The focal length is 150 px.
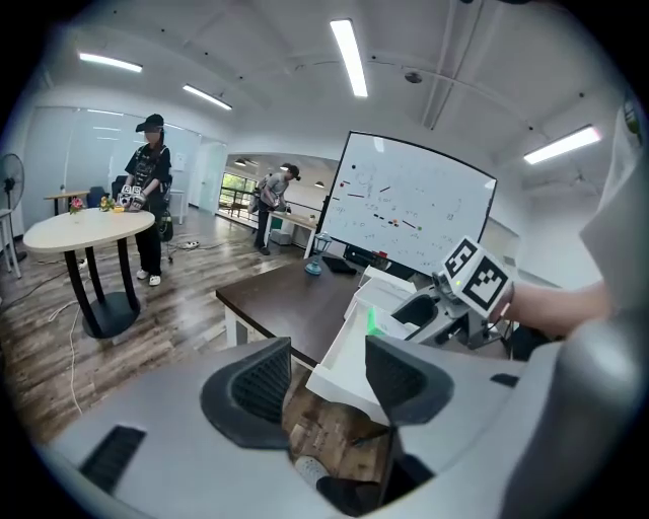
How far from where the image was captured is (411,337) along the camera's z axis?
0.192 m

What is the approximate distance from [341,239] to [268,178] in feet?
6.808

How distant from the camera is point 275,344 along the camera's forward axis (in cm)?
7.9

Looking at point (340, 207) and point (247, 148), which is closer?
point (340, 207)

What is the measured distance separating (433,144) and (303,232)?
3.423 metres

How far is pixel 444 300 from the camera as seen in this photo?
0.189m

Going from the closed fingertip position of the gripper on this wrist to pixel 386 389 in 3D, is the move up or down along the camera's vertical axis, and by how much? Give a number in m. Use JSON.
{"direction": "down", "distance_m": 0.021}

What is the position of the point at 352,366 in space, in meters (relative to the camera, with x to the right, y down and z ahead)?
(0.053, 0.225, 0.278)

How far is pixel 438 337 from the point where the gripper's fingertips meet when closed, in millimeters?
170

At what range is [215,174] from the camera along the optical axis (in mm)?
3900

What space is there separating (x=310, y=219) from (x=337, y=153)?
1.634 metres

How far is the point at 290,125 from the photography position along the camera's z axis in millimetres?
3067

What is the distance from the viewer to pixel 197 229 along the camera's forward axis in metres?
2.744

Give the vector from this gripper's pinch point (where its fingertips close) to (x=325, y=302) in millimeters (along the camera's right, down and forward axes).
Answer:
(-15, 92, 384)

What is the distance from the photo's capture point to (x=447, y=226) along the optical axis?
0.920 m

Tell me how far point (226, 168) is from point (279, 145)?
247.0 cm

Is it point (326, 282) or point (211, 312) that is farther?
point (211, 312)

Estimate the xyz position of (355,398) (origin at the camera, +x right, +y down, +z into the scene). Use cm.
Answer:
(4.1, 20.3, 17.3)

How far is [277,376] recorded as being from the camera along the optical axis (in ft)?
0.238

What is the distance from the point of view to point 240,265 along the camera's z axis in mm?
2071

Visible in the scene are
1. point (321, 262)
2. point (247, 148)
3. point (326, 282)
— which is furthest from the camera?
point (247, 148)

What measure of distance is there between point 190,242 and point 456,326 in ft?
10.245

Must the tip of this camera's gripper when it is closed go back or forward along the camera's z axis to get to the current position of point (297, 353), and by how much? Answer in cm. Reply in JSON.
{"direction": "forward", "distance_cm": 18.2}

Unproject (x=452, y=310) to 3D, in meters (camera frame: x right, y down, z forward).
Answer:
(0.170, 0.071, 0.167)

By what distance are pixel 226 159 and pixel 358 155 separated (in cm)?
494.4

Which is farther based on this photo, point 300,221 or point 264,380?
point 300,221

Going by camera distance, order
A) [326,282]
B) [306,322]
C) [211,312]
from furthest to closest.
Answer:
[211,312]
[326,282]
[306,322]
